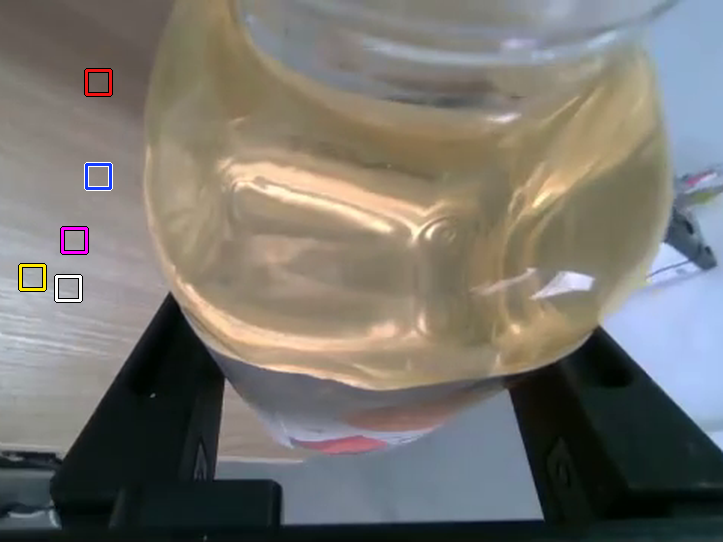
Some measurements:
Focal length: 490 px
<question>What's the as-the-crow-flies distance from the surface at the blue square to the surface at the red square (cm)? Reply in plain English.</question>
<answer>Looks like 9.2 centimetres.</answer>
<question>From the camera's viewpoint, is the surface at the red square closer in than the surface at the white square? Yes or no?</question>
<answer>no</answer>
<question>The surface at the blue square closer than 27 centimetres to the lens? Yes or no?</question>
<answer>no</answer>
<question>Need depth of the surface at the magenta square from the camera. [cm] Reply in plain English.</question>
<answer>Maybe 35.7 centimetres.</answer>
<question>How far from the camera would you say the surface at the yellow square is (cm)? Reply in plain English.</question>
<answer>Roughly 32.7 centimetres from the viewpoint.</answer>
